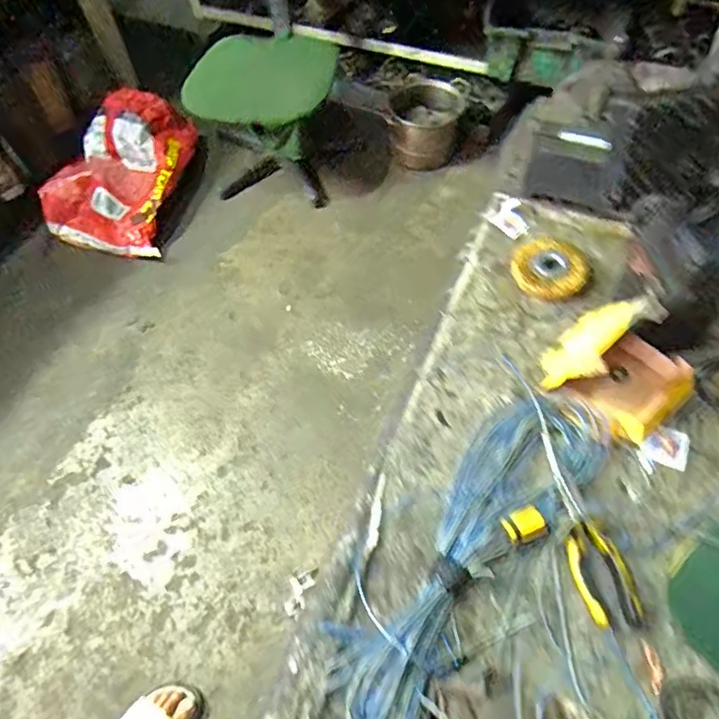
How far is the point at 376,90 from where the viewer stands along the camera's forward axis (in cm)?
194.7

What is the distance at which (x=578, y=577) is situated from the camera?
0.557m

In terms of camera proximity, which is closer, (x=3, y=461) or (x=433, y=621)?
(x=433, y=621)

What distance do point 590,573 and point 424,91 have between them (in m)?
1.557

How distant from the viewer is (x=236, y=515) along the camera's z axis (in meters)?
1.168

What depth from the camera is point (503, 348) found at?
0.725 m

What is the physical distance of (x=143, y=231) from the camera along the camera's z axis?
152.8 cm

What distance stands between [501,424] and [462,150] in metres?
1.291

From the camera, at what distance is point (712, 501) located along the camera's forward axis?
0.593m

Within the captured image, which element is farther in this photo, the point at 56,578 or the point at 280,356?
the point at 280,356

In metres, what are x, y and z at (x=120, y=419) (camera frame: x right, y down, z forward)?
(-0.575, 0.144, 1.294)

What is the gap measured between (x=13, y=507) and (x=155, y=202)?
88.1 cm

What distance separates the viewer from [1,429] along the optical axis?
1358mm

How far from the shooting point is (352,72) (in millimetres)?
1942

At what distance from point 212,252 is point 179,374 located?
0.413 metres

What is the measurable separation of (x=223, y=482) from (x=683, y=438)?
91.1 centimetres

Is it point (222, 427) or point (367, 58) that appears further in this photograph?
point (367, 58)

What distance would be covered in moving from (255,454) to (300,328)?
1.169 ft

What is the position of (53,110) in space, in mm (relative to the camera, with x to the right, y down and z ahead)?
(-858, -698, 1511)

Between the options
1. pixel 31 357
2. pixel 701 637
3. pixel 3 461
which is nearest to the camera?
pixel 701 637

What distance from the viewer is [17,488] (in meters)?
1.238

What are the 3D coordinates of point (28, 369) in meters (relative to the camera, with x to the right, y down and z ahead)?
(-1.008, 0.030, 1.638)

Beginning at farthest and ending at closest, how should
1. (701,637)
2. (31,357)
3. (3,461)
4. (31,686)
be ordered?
(31,357)
(3,461)
(31,686)
(701,637)
